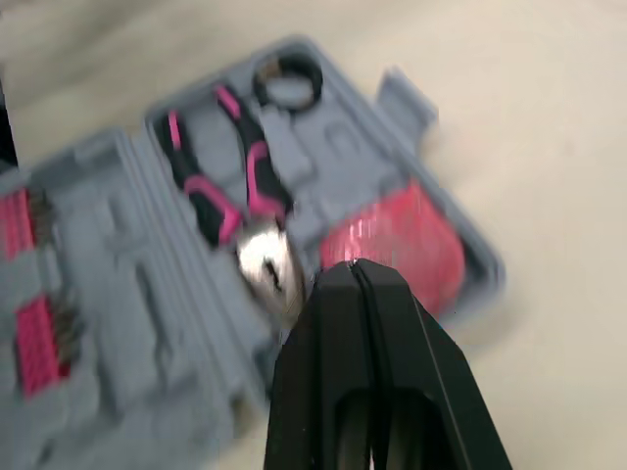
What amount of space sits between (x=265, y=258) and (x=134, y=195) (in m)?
0.09

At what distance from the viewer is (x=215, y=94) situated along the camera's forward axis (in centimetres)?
24.7

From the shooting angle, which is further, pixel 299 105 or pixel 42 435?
pixel 299 105

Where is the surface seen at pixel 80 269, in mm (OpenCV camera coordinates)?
(-126, 18, 205)

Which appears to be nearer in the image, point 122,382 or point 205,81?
point 122,382

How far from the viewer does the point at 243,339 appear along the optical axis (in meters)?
0.17

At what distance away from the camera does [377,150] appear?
0.21 m

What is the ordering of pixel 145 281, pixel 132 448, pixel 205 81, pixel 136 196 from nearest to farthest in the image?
pixel 132 448, pixel 145 281, pixel 136 196, pixel 205 81

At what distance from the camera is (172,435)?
6.32 inches

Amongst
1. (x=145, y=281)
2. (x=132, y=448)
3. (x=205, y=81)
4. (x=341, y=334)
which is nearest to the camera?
(x=341, y=334)

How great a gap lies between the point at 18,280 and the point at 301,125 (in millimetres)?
174

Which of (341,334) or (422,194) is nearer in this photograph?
(341,334)

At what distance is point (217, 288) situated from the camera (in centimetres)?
18.6

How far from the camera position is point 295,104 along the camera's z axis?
0.24 metres

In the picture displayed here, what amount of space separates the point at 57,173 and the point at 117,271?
8.6 cm

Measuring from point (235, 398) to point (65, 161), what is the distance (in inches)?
7.09

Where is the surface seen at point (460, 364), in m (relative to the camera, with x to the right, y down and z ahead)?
(0.024, 0.021, 0.063)

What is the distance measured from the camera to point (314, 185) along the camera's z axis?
0.21 metres

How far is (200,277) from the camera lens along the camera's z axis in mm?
188

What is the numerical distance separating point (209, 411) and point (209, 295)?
0.166 ft

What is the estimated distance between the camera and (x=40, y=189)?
23.4 cm

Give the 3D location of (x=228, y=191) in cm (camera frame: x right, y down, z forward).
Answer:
(-5.0, -2.5, 22.1)

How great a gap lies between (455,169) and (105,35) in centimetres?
30.8
